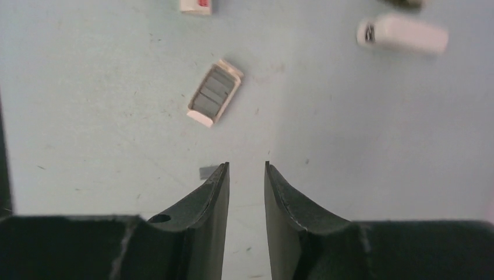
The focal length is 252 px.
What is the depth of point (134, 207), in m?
0.281
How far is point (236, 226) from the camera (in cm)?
32.3
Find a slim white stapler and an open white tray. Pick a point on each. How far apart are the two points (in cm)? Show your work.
Slim white stapler: pixel (403, 33), depth ≈ 26.8 cm
Open white tray: pixel (215, 94), depth ≈ 27.0 cm
Offset across the image ≈ 21.3 cm
Depth offset = 27.0 - 26.8 = 0.2 cm
Distance = √(offset across the image² + depth offset²) = √(21.3² + 0.2²) = 21.3 cm
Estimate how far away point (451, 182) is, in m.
0.413
